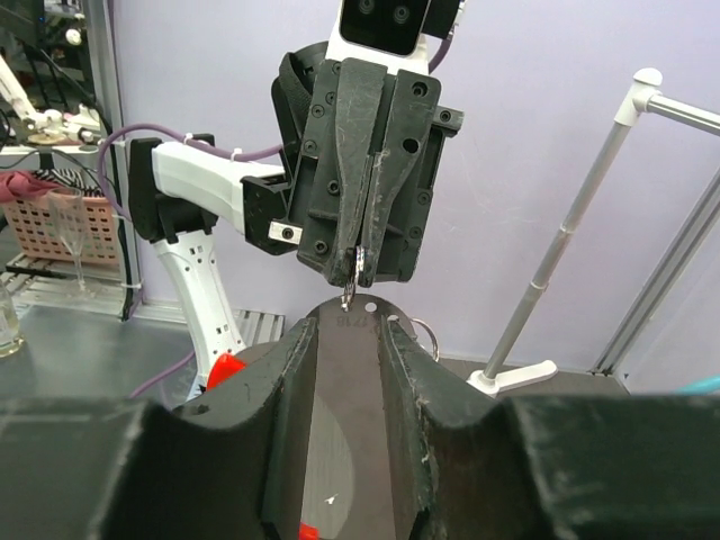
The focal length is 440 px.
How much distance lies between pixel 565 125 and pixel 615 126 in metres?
0.178

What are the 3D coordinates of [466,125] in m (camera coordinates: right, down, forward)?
(0.182, -0.242, 0.714)

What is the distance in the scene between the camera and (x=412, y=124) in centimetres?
20.3

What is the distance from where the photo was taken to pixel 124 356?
0.758 metres

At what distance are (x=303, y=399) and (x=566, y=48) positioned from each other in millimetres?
738

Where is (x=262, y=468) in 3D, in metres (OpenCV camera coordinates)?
(-0.013, 0.028, 0.063)

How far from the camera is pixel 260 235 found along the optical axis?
371 millimetres

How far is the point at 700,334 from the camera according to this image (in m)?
0.775

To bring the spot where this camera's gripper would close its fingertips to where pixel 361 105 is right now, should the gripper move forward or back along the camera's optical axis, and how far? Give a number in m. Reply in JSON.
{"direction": "forward", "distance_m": 0.052}

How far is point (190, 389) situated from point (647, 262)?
87.6 cm

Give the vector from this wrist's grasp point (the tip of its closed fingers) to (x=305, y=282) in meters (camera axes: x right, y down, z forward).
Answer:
(-0.094, -0.002, 0.732)

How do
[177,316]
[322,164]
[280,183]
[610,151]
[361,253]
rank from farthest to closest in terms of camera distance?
1. [177,316]
2. [610,151]
3. [280,183]
4. [322,164]
5. [361,253]

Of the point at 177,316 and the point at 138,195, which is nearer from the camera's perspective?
the point at 138,195

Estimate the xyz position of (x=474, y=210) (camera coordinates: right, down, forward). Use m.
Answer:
(0.217, -0.115, 0.796)

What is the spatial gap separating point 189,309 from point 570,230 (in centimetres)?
52.9

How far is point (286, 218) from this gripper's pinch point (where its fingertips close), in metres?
0.106

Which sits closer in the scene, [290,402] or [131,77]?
[290,402]

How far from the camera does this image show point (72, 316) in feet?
2.671

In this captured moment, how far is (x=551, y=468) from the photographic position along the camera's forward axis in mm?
31

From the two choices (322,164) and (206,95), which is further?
(206,95)

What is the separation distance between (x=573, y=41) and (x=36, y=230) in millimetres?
1029

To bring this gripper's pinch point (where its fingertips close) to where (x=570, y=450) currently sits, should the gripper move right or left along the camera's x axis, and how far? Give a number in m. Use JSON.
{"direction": "right", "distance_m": 0.018}

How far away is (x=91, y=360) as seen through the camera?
0.736m

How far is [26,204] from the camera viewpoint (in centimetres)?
84.7

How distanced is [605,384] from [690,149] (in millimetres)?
478

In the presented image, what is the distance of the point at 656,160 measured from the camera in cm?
74.6

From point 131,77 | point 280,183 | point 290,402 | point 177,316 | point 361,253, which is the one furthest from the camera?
point 177,316
